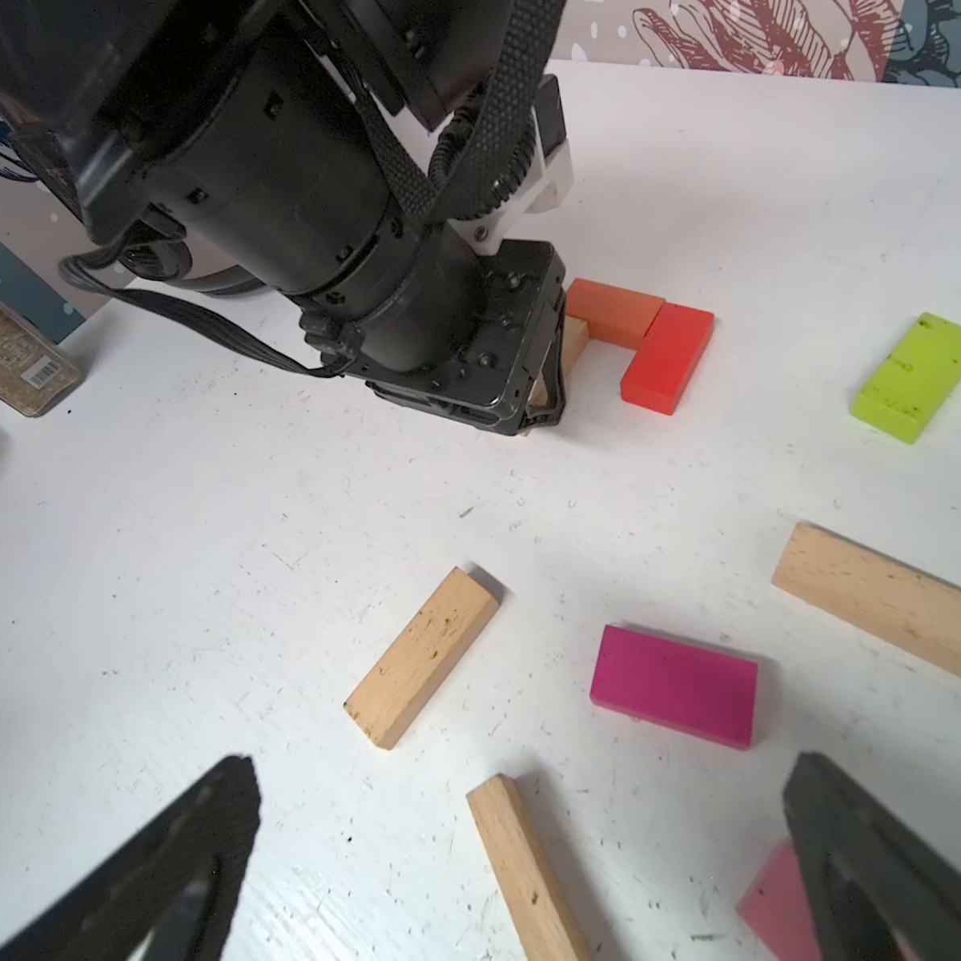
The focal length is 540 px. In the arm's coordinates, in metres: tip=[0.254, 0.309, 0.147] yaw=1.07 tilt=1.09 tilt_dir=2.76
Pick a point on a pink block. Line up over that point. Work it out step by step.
Pink block: at (679, 685)
Going straight down, the gripper lands at: (609, 836)
Error right in the picture ~ 0.032 m
Error up in the picture ~ 0.045 m
Picture right, in the arm's axes = (cos(yaw), sin(yaw)) = (cos(1.07), sin(1.07)) = (0.480, 0.877)
Picture up, in the arm's axes = (-sin(yaw), cos(yaw)) = (-0.877, 0.480)
Move = error right * picture right + error up * picture up = 0.032 * (0.480, 0.877) + 0.045 * (-0.877, 0.480) = (-0.024, 0.050) m
New position = tip + move = (0.254, 0.309) + (-0.024, 0.050) = (0.230, 0.359) m
Distance to move = sqrt((-0.024)**2 + 0.050**2) = 0.055 m
Lined up before the move (within 0.02 m)? 0.055 >= 0.02, so no
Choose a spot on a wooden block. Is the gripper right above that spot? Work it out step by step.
Wooden block: at (417, 662)
Going straight down, the gripper lands at: (609, 836)
Error right in the picture ~ -0.077 m
Error up in the picture ~ 0.060 m
Picture right, in the arm's axes = (cos(yaw), sin(yaw)) = (cos(1.07), sin(1.07)) = (0.480, 0.877)
Picture up, in the arm's axes = (-sin(yaw), cos(yaw)) = (-0.877, 0.480)
Move = error right * picture right + error up * picture up = -0.077 * (0.480, 0.877) + 0.060 * (-0.877, 0.480) = (-0.090, -0.039) m
New position = tip + move = (0.254, 0.309) + (-0.090, -0.039) = (0.164, 0.270) m
Distance to move = sqrt((-0.090)**2 + (-0.039)**2) = 0.098 m
Lined up (within 0.02 m)? 0.098 >= 0.02, so no
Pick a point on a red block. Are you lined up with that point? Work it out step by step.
Red block: at (679, 335)
Going straight down, the gripper lands at: (609, 836)
Error right in the picture ~ 0.059 m
Error up in the picture ~ 0.217 m
Picture right, in the arm's axes = (cos(yaw), sin(yaw)) = (cos(1.07), sin(1.07)) = (0.480, 0.877)
Picture up, in the arm's axes = (-sin(yaw), cos(yaw)) = (-0.877, 0.480)
Move = error right * picture right + error up * picture up = 0.059 * (0.480, 0.877) + 0.217 * (-0.877, 0.480) = (-0.162, 0.156) m
New position = tip + move = (0.254, 0.309) + (-0.162, 0.156) = (0.092, 0.465) m
Distance to move = sqrt((-0.162)**2 + 0.156**2) = 0.225 m
Lined up (within 0.02 m)? 0.225 >= 0.02, so no
